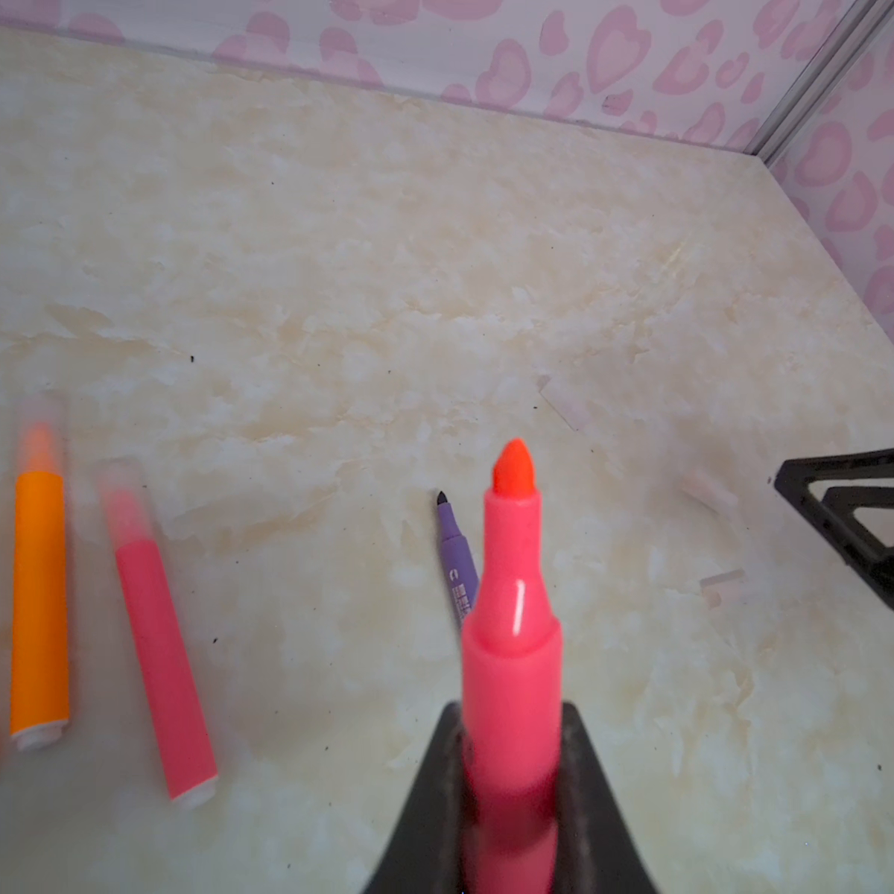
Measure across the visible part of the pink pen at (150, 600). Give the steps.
Actual span ≈ 14.1 cm
Edges: (117, 460), (198, 804)
Span in pixels = sqrt((198 - 117)^2 + (804 - 460)^2) = 353 px
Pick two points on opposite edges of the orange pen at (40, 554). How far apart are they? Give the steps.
Actual span ≈ 14.2 cm
Edges: (40, 394), (40, 746)
Span in pixels = 746 - 394 = 352 px
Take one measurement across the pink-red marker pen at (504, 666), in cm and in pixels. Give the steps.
Actual span ≈ 1.4 cm
Edges: (463, 666), (562, 666)
Span in pixels = 562 - 463 = 99 px
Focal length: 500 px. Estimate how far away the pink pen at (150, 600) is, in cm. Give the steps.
Distance from the camera = focal length * actual span / span in pixels = 500 * 14.1 / 353 = 20.0 cm
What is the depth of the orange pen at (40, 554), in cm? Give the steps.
Distance from the camera = focal length * actual span / span in pixels = 500 * 14.2 / 352 = 20.2 cm
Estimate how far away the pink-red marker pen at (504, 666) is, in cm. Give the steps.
Distance from the camera = focal length * actual span / span in pixels = 500 * 1.4 / 99 = 7.1 cm
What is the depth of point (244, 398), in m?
0.27
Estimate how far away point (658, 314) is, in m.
0.43
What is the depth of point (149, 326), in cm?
26.5
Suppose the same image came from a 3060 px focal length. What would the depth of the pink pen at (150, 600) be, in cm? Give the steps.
Distance from the camera = focal length * actual span / span in pixels = 3060 * 14.1 / 353 = 122.2 cm
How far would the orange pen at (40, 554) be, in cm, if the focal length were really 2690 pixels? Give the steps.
Distance from the camera = focal length * actual span / span in pixels = 2690 * 14.2 / 352 = 108.5 cm
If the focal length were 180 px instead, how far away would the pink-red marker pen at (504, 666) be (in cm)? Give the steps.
Distance from the camera = focal length * actual span / span in pixels = 180 * 1.4 / 99 = 2.5 cm
